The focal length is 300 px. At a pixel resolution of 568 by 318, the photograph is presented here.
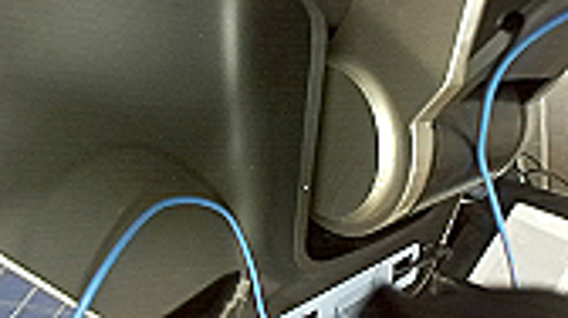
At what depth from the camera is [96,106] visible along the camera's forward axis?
15.2cm

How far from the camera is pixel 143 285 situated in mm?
184

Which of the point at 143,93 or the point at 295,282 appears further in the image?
the point at 295,282

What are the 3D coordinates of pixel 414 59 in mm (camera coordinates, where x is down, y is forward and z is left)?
(-52, 145, -64)

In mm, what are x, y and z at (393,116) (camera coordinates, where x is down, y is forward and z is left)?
(-26, 153, -58)

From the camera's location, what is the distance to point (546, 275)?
0.867 m

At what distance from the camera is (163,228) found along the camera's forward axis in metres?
0.183

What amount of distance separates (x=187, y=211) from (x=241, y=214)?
39 millimetres

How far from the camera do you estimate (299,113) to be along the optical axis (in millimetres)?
181

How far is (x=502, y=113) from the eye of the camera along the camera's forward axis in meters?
0.203

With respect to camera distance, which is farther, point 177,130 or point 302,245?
point 302,245

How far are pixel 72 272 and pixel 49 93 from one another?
92 mm

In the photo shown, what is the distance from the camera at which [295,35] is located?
0.169 meters

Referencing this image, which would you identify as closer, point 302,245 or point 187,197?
point 187,197

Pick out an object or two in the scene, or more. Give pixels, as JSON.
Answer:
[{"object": "blue cable", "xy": [228, 214]}]

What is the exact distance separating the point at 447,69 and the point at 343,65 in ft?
0.181

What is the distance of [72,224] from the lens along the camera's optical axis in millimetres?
155
